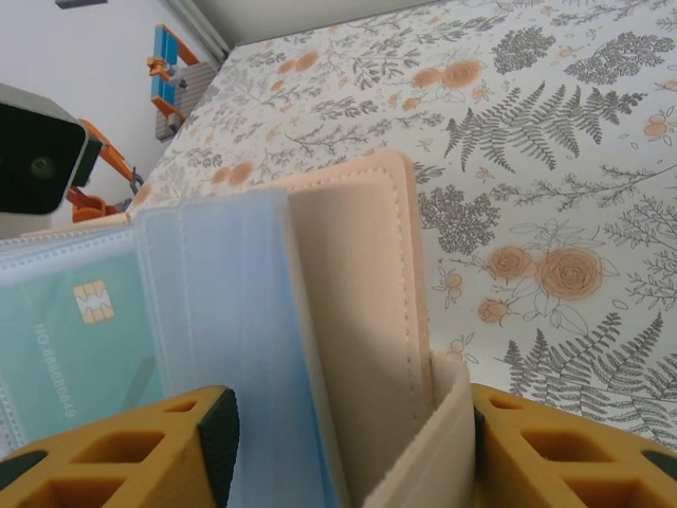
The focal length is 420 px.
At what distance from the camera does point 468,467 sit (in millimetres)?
72

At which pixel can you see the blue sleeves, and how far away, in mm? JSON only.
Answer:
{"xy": [221, 339], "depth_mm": 105}

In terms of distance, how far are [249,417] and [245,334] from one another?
2.1cm

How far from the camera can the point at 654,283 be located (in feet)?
0.843

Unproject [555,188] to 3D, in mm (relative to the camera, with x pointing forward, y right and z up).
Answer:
(319, 167, 49)

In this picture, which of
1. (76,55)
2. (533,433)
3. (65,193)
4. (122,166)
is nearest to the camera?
(533,433)

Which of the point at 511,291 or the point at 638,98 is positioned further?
the point at 638,98

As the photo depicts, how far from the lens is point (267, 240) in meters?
0.098

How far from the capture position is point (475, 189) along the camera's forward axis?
355mm

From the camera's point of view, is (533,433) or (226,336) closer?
(533,433)

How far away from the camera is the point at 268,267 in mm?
99

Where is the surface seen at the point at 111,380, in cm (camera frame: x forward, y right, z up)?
(11.9, -6.6, -3.7)

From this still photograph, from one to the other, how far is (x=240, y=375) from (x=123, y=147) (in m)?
0.751

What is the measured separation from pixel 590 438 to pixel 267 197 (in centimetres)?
7.8

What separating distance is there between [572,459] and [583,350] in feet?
0.722

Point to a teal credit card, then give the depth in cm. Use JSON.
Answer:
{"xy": [74, 349], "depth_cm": 11.6}

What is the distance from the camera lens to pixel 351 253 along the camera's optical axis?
0.303 ft

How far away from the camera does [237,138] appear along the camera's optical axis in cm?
60.0

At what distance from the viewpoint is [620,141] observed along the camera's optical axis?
12.29 inches
